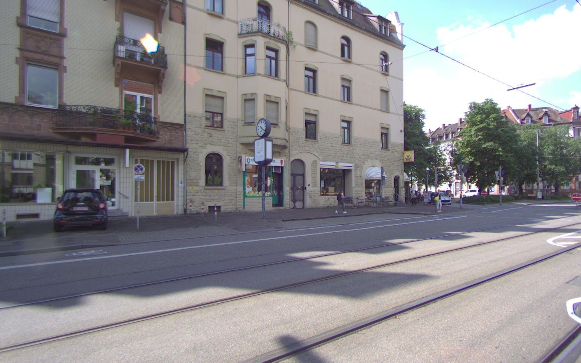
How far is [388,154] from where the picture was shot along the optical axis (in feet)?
93.0

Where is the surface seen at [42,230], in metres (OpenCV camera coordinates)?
(-9.01, 1.60, 10.73)

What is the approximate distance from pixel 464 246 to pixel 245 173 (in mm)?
18061

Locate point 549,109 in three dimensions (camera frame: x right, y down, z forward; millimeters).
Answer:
(60406, -16868, 70192)

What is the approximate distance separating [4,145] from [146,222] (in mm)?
7044

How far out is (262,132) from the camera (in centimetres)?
1551

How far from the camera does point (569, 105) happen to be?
65.7m

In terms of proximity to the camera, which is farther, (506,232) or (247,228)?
(247,228)

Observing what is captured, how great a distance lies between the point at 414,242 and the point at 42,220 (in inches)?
584

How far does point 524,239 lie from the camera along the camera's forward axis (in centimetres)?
861

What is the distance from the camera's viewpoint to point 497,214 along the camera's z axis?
17856 mm

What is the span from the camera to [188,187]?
17517mm

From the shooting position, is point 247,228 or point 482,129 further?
point 482,129

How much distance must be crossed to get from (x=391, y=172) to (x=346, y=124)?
6801 millimetres

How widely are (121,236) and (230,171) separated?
368 inches

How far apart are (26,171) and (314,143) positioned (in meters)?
18.3

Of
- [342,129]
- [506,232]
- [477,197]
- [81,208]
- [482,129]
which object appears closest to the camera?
[506,232]

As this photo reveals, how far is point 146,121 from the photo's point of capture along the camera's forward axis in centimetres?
1658

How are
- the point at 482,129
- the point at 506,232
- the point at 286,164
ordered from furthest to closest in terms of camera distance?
the point at 482,129 > the point at 286,164 > the point at 506,232

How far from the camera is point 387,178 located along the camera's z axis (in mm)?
28244

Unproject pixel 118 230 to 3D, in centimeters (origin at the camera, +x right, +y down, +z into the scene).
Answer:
(-648, 166, 1108)

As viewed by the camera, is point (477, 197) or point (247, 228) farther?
point (477, 197)

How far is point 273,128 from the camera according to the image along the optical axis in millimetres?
19750
